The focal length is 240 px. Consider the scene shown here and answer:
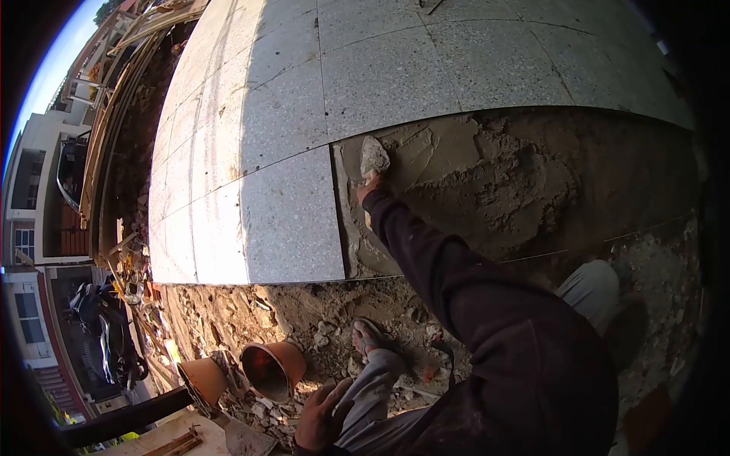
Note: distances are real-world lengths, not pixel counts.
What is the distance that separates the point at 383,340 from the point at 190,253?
3.226ft

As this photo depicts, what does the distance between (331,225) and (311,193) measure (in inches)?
4.63

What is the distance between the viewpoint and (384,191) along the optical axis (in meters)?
0.463

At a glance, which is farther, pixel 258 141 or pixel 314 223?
pixel 258 141

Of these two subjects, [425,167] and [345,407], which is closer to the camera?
[345,407]

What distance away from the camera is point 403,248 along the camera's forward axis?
388 mm

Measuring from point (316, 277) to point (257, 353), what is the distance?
0.456 m

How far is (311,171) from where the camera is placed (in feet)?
2.231

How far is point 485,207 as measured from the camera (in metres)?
0.528

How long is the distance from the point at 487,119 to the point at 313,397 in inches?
30.03

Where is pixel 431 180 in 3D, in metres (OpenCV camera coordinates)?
(0.179, -0.136, 0.562)

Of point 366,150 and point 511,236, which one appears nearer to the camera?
point 511,236

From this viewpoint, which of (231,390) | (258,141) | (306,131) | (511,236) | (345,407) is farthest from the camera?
(231,390)

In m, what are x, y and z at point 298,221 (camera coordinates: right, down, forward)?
(-0.189, -0.037, 0.694)

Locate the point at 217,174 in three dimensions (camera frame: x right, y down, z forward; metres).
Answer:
(-0.615, -0.257, 0.850)

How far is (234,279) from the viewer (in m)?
0.811

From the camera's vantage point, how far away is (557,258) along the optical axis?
1.578 feet

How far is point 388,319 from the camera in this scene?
69.3 cm

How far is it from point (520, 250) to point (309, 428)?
59.1 cm

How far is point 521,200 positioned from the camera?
0.487 meters

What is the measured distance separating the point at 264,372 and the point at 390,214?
794 mm

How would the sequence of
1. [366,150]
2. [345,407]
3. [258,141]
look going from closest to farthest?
[345,407]
[366,150]
[258,141]

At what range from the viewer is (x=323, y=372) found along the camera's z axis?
0.765 metres
